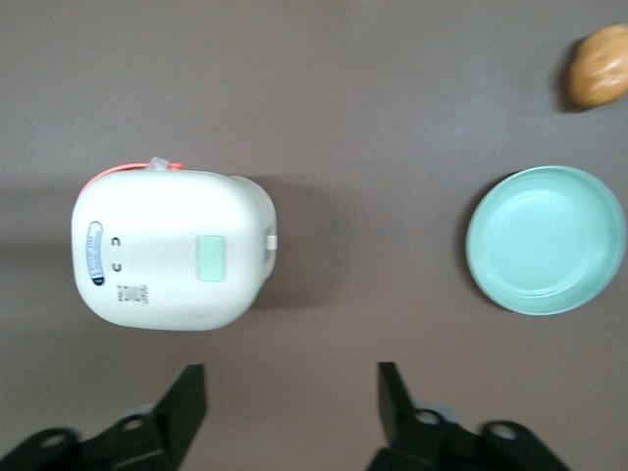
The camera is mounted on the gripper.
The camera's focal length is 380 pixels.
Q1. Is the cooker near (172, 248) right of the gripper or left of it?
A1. The answer is left.

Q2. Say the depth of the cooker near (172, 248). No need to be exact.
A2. Roughly 14 inches from the viewpoint.

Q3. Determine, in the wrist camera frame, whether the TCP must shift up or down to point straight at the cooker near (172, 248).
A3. Camera frame says up.

